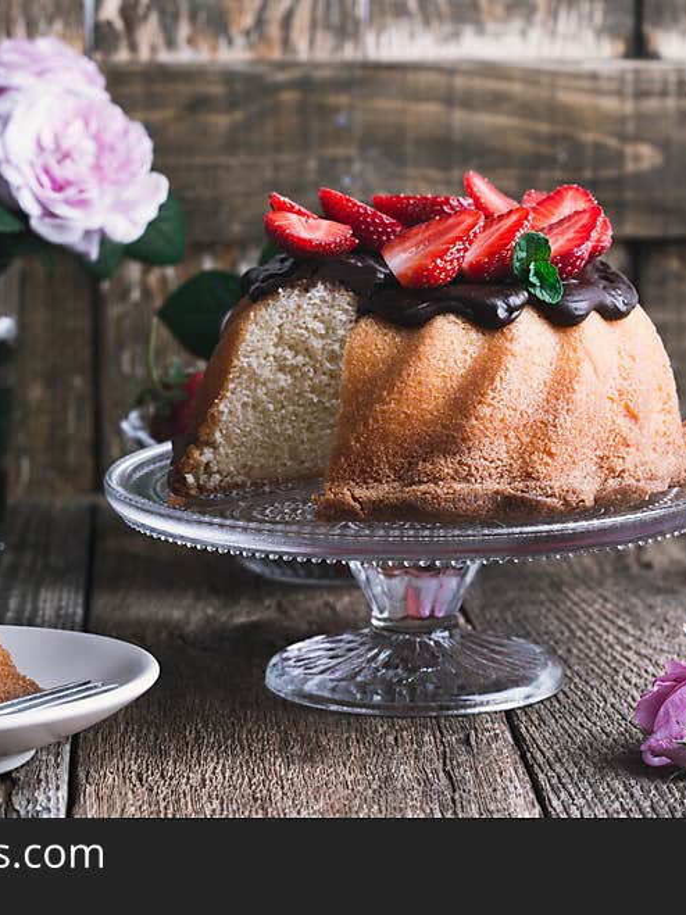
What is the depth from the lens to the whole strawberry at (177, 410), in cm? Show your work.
Edge pixels: (201, 370), (160, 441)
Actual span across the view ≈ 3.6 cm
Span in pixels = √((201 − 160)² + (441 − 370)²) = 82 px
Focal length ≈ 3380 px
Depth = focal length × actual span / span in pixels = 3380 × 3.6 / 82 = 148.4 cm
